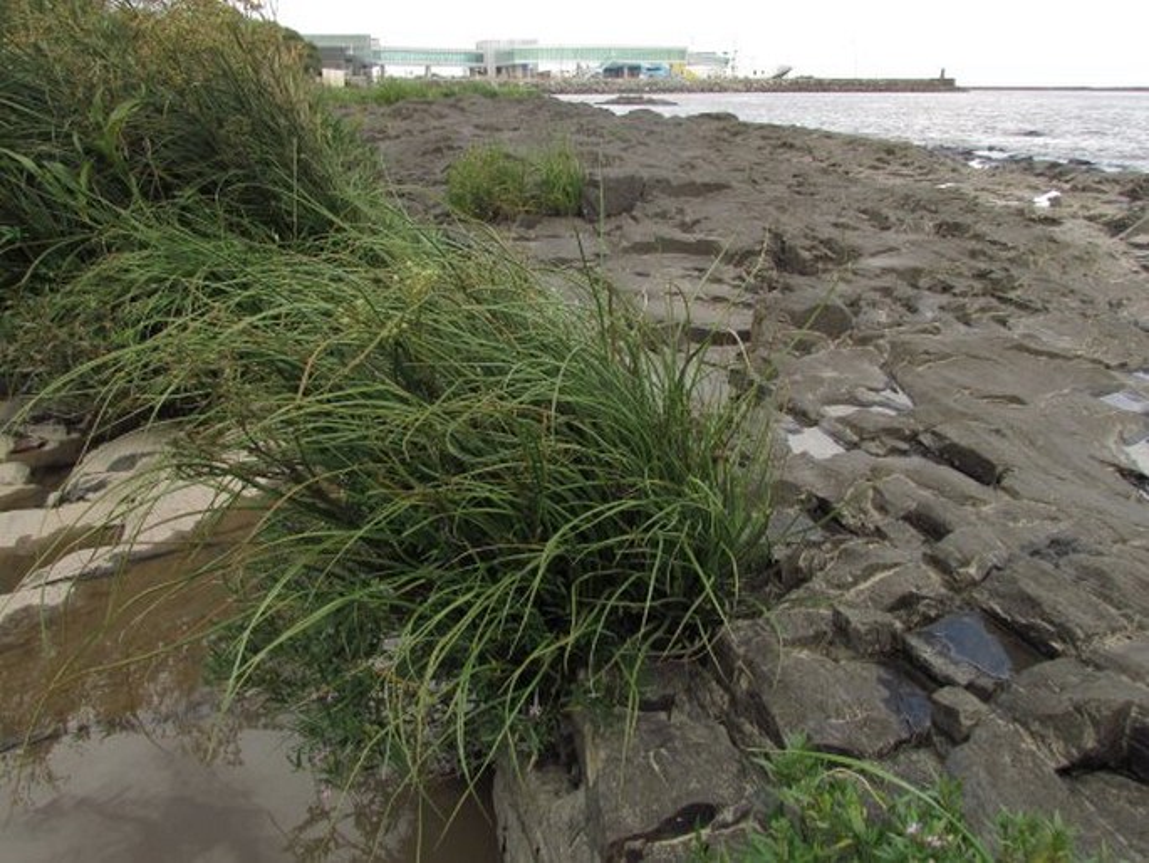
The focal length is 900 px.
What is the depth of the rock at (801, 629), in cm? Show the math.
Edges: (771, 626), (833, 626)
Real size: about 13.7 cm
Size in pixels = 833 - 771 = 62 px
Depth = focal length * real size / size in pixels = 900 * 13.7 / 62 = 198.9 cm
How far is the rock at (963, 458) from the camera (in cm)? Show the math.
Edges: (923, 429), (1002, 481)
Real size: about 33.5 cm
Size in pixels = sqrt((1002 - 923)^2 + (481 - 429)^2) = 95 px
Depth = focal length * real size / size in pixels = 900 * 33.5 / 95 = 317.4 cm
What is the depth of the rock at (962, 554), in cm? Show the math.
Edges: (941, 574), (995, 533)
Real size: about 16.7 cm
Size in pixels = sqrt((995 - 941)^2 + (574 - 533)^2) = 68 px
Depth = focal length * real size / size in pixels = 900 * 16.7 / 68 = 221.0 cm
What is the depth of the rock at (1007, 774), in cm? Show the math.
Edges: (986, 717), (1068, 820)
Real size: about 22.9 cm
Size in pixels = sqrt((1068 - 986)^2 + (820 - 717)^2) = 132 px
Depth = focal length * real size / size in pixels = 900 * 22.9 / 132 = 156.1 cm
